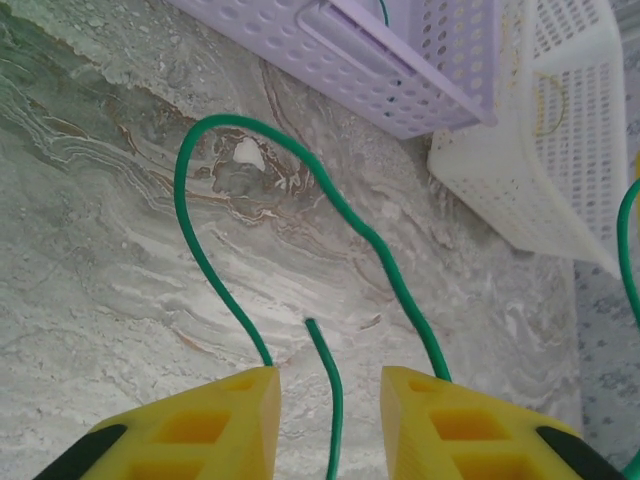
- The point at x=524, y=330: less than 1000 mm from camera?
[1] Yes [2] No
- 1
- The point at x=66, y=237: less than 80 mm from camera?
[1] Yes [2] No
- 2
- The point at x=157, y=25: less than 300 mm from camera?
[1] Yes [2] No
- 1
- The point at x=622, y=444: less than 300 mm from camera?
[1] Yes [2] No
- 2
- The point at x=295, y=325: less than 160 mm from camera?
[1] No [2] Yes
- 1
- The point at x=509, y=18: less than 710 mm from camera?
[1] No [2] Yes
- 2
